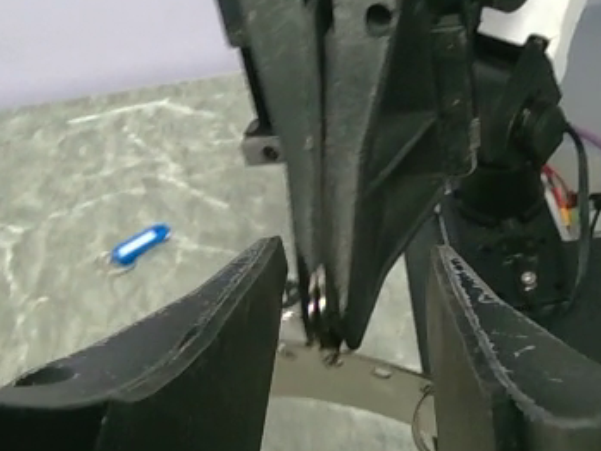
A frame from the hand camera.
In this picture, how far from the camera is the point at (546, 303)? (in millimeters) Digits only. 439
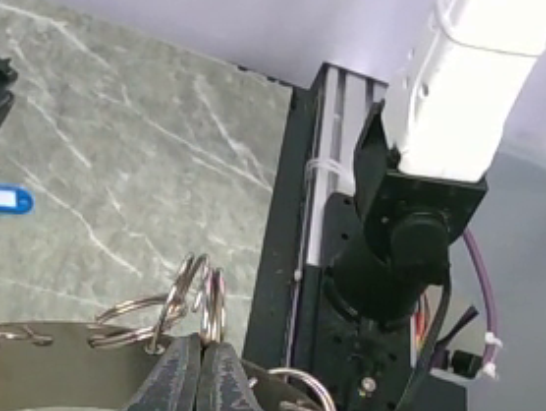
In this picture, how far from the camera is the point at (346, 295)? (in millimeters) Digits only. 531
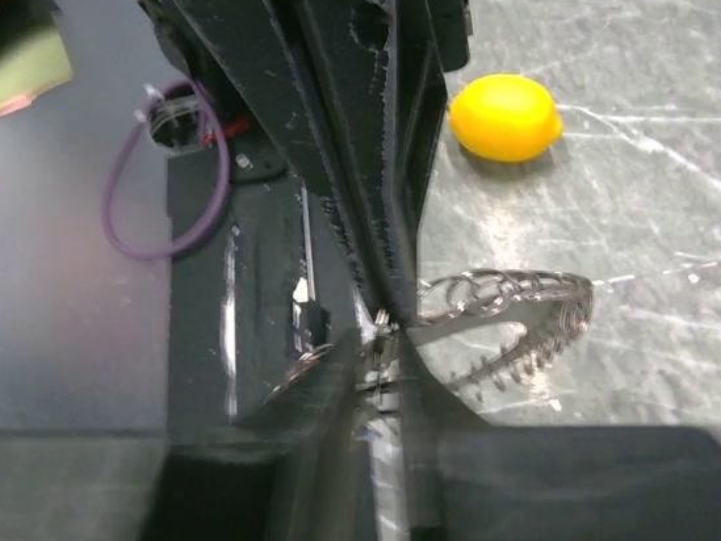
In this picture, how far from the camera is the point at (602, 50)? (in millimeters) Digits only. 464
